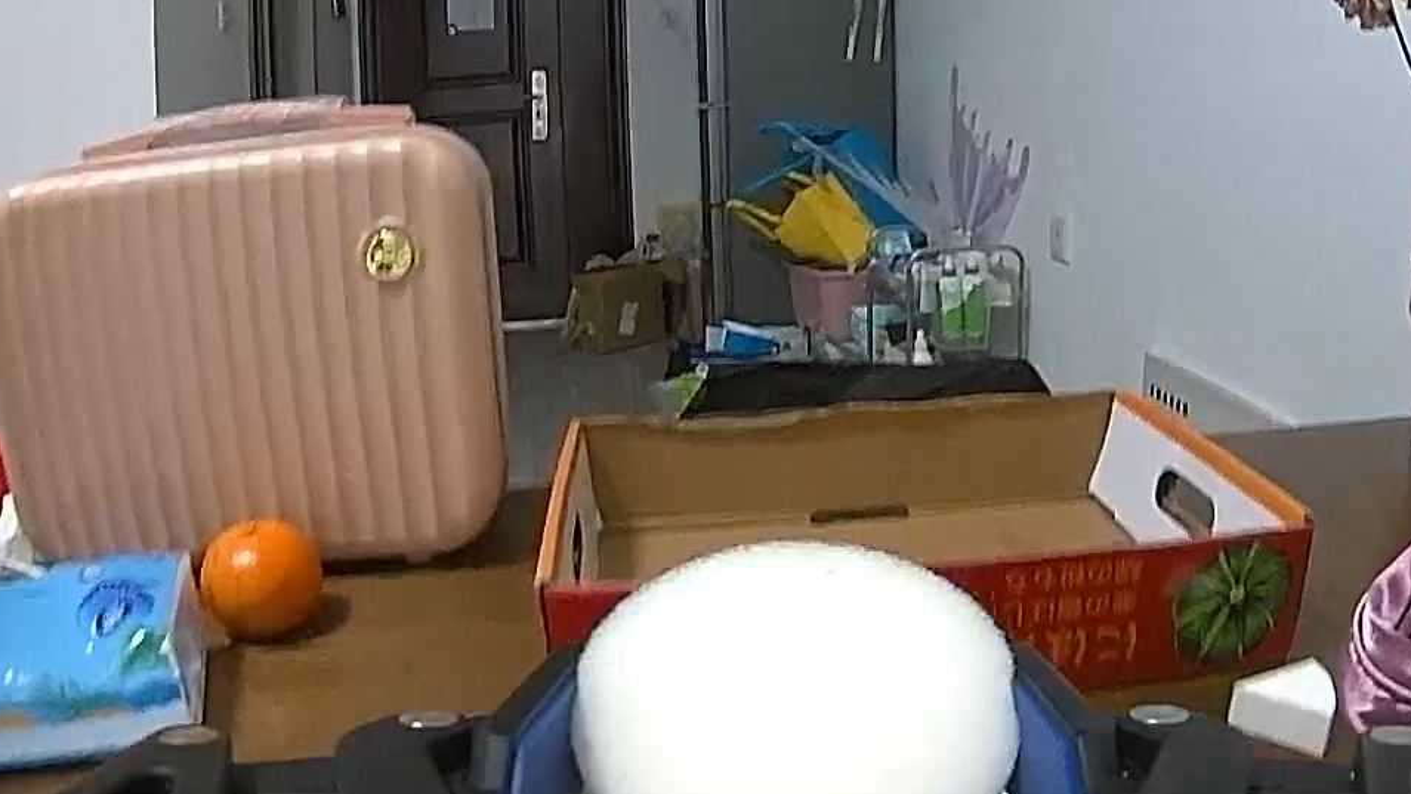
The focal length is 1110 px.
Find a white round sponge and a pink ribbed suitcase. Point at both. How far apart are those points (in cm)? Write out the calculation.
White round sponge: at (792, 719), depth ≈ 12.1 cm
Pink ribbed suitcase: at (241, 312), depth ≈ 52.0 cm
Difference across the image ≈ 29.8 cm
Depth difference = 52.0 - 12.1 = 39.9 cm
Straight-line distance = √(difference across the image² + depth difference²) = √(29.8² + 39.9²) = 49.8 cm
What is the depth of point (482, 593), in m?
0.554
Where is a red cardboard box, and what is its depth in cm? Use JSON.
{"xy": [1129, 567], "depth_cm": 42.8}
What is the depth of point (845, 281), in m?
2.711
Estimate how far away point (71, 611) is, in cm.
39.2
